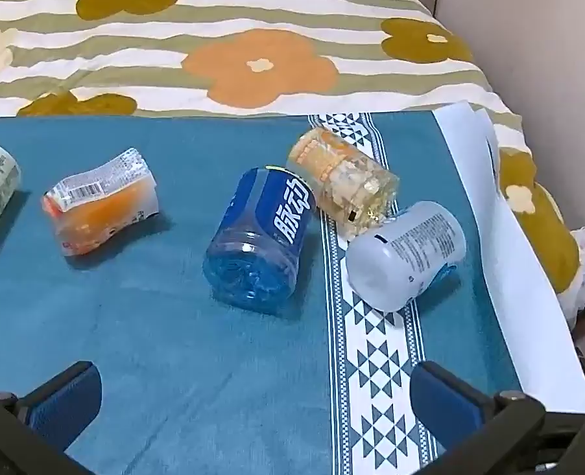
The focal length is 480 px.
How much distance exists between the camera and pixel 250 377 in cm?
31.8

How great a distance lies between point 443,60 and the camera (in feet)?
3.086

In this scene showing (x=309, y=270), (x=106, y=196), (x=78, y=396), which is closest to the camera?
(x=78, y=396)

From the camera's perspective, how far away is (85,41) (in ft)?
3.064

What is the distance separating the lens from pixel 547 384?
271 millimetres

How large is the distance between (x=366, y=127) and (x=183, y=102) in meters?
0.420

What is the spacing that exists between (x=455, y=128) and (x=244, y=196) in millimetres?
281

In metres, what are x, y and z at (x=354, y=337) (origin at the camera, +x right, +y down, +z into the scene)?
(0.046, 0.073, 0.345)

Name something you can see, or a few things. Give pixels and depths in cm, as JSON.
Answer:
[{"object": "amber cup", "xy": [344, 175], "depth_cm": 37.3}, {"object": "blue cup", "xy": [261, 238], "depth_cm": 31.5}, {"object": "cloth", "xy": [146, 319], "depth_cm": 33.8}, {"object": "orange cup", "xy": [101, 207], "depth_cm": 33.9}, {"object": "frosted white cup", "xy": [406, 253], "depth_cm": 32.4}]

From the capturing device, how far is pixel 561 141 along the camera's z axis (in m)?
0.903

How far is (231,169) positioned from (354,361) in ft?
0.699

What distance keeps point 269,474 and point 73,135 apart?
38.3 centimetres

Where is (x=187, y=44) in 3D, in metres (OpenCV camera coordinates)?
(-0.211, -0.403, 0.932)

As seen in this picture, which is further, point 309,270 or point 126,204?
point 309,270

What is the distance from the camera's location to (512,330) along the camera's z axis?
0.307 metres

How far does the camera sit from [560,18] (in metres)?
0.837

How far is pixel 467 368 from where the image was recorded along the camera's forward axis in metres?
0.330

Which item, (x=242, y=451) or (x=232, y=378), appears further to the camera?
(x=232, y=378)
